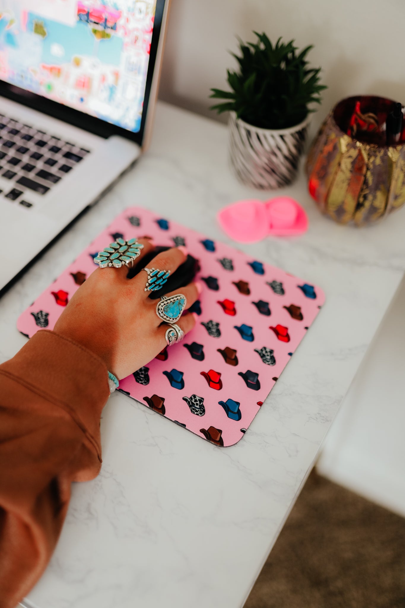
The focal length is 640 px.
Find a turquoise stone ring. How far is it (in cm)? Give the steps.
Position in the image: (119, 253)
Opposite edges: (95, 262), (142, 245)
Span in the image = √((142 − 95)² + (262 − 245)²) = 50 px
Actual span ≈ 4.8 cm
Depth = focal length × actual span / span in the image = 640 × 4.8 / 50 = 61.4 cm
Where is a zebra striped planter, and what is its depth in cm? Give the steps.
Position in the image: (265, 153)
Opposite edges: (229, 149), (299, 156)
Span in the image = √((299 − 229)² + (156 − 149)²) = 70 px
Actual span ≈ 7.7 cm
Depth = focal length × actual span / span in the image = 640 × 7.7 / 70 = 70.4 cm
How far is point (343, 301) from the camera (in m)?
0.645
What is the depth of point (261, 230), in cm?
69.5
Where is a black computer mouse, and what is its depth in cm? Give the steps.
Position in the image: (173, 278)
Opposite edges: (129, 271), (196, 273)
Span in the image = √((196 − 129)² + (273 − 271)²) = 67 px
Actual span ≈ 6.5 cm
Depth = focal length × actual span / span in the image = 640 × 6.5 / 67 = 62.1 cm
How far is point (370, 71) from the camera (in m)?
0.711
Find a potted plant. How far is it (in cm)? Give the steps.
Position in the image: (268, 110)
Opposite edges: (261, 187), (279, 39)
Span in the image = √((279 − 261)² + (187 − 39)²) = 149 px
Actual span ≈ 16.0 cm
Depth = focal length × actual span / span in the image = 640 × 16.0 / 149 = 68.7 cm
